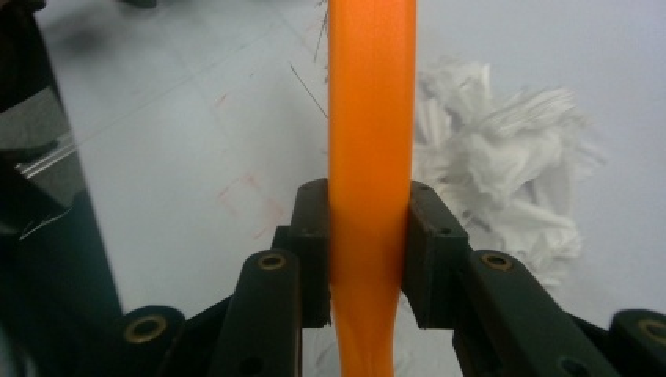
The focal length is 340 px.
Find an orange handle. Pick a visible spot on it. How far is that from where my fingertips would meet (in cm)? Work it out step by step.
Where the fingertips would meet: pixel (359, 214), depth ≈ 11.2 cm
Orange handle: pixel (373, 24), depth ≈ 8.1 cm
Forward = object depth - fingertip depth = 8.1 - 11.2 = -3.1 cm
Right of the fingertips ≈ 0.1 cm
Down from the fingertips ≈ -4.8 cm
Straight-line distance = sqrt(forward^2 + right^2 + down^2) = sqrt((-3.1)^2 + 0.1^2 + (-4.8)^2) = 5.7 cm
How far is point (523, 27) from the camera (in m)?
0.244
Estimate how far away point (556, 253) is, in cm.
17.6
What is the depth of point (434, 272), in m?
0.076
